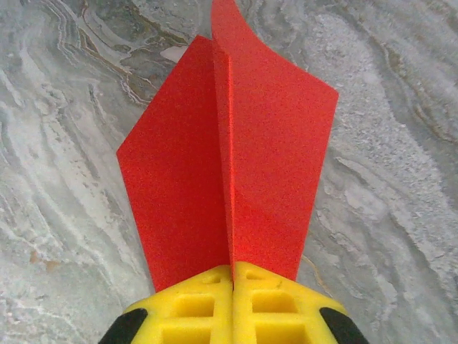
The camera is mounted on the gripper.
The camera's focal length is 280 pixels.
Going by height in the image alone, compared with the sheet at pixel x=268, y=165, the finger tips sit lower.
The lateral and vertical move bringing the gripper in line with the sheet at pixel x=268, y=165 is 1.9 centimetres to the right and 1.4 centimetres up.
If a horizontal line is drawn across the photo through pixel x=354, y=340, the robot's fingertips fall above it.
